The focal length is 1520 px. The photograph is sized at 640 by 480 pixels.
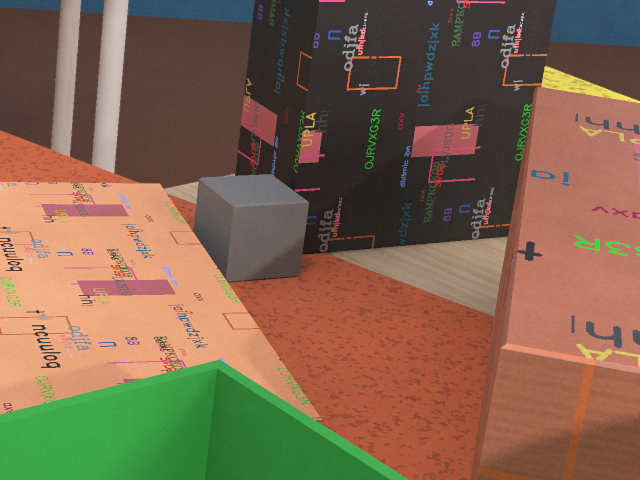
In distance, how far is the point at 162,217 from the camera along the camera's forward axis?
449mm

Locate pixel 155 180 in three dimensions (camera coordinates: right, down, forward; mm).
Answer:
(-272, -98, 2523)

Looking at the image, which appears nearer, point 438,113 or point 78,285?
point 78,285

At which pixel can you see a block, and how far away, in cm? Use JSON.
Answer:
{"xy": [251, 226], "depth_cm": 43.8}

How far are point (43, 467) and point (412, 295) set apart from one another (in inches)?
7.69

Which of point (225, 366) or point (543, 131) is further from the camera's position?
point (543, 131)

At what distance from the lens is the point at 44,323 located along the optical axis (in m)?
0.370

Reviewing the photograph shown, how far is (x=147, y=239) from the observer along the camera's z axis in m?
0.431

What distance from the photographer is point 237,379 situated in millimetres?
291

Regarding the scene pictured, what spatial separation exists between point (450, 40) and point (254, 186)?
7.7 cm

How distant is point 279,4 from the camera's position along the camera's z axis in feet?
1.510

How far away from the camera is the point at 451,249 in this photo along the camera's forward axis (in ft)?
1.622

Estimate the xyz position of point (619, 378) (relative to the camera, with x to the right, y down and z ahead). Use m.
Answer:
(0.051, 0.024, 0.260)

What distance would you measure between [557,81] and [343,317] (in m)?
0.203

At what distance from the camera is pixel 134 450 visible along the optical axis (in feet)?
0.944

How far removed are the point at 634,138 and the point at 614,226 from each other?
76 millimetres

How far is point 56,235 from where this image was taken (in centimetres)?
42.5

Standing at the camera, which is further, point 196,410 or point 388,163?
point 388,163
